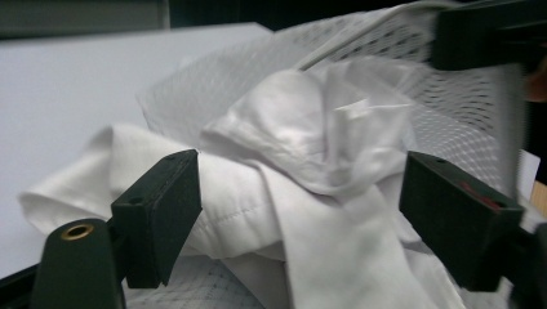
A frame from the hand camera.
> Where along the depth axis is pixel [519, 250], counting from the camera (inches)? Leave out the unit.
2.4
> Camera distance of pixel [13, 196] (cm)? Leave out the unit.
17.3
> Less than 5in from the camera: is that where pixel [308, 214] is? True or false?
true
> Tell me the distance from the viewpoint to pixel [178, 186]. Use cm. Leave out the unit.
8.1
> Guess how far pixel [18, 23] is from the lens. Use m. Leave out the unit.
1.186
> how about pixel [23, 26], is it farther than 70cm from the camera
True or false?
true
